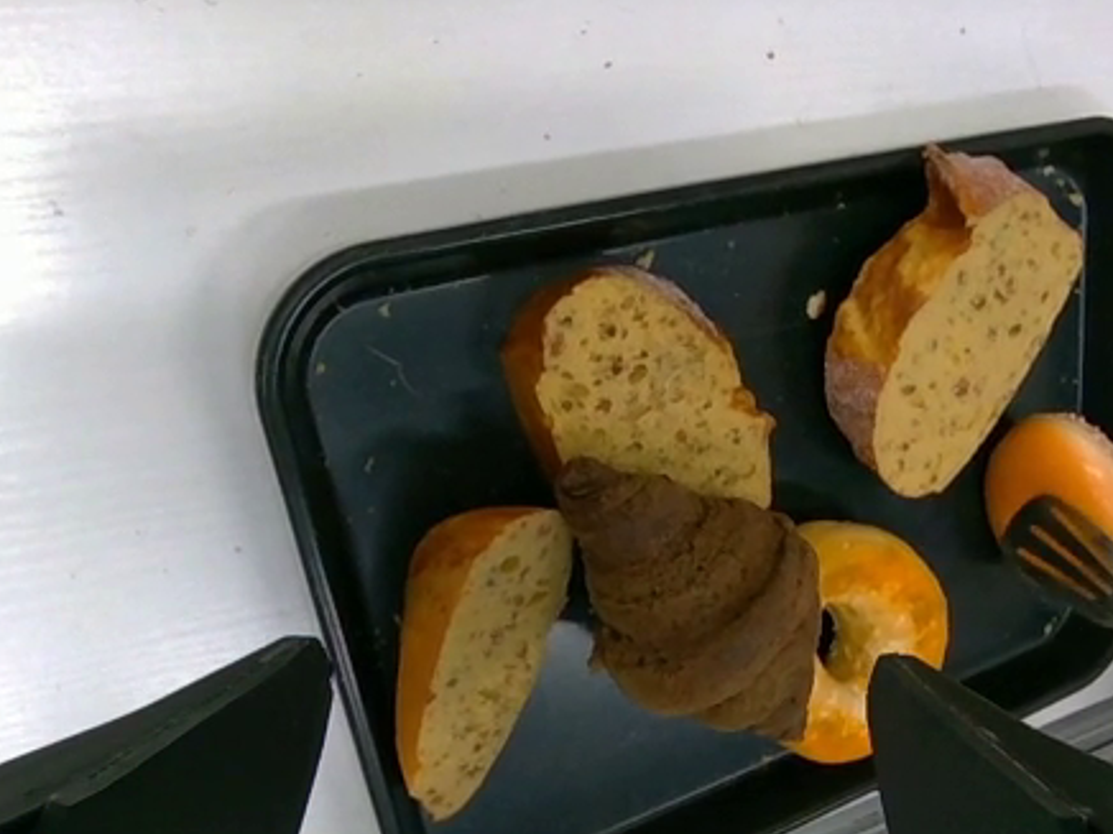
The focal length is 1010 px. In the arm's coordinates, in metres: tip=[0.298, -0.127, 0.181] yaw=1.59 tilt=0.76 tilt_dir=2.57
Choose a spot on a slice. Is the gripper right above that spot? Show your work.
Slice: pixel (488, 577)
Spot straight below the gripper: (344, 472)
Error right in the image ≈ 0.030 m
Error up in the image ≈ -0.026 m
Image right, in the arm's axes = (cos(yaw), sin(yaw)) = (cos(1.59), sin(1.59)) = (-0.019, 1.000)
Image up, in the arm's axes = (-sin(yaw), cos(yaw)) = (-1.000, -0.019)
Move = error right × image right + error up × image up = 0.030 × (-0.019, 1.000) + (-0.026) × (-1.000, -0.019) = (0.025, 0.030) m
New position = tip + move = (0.298, -0.127) + (0.025, 0.030) = (0.323, -0.097) m
Distance to move = √(0.025² + 0.030²) = 0.039 m
Lined up (within 0.02 m)? 0.039 ≥ 0.02, so no
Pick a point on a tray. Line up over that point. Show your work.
Tray: pixel (608, 802)
Spot straight below the gripper: (344, 472)
Error right in the image ≈ 0.089 m
Error up in the image ≈ -0.133 m
Image right, in the arm's axes = (cos(yaw), sin(yaw)) = (cos(1.59), sin(1.59)) = (-0.019, 1.000)
Image up, in the arm's axes = (-sin(yaw), cos(yaw)) = (-1.000, -0.019)
Move = error right × image right + error up × image up = 0.089 × (-0.019, 1.000) + (-0.133) × (-1.000, -0.019) = (0.131, 0.092) m
New position = tip + move = (0.298, -0.127) + (0.131, 0.092) = (0.429, -0.035) m
Distance to move = √(0.131² + 0.092²) = 0.160 m
Lined up already (within 0.02 m)? 0.160 ≥ 0.02, so no
